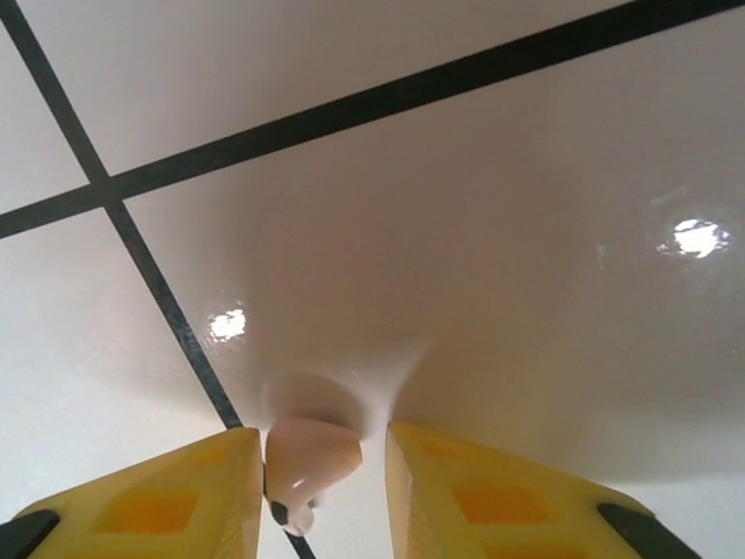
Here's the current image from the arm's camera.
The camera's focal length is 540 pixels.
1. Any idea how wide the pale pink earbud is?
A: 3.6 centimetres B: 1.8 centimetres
B
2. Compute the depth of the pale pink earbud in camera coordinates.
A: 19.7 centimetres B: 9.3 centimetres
B
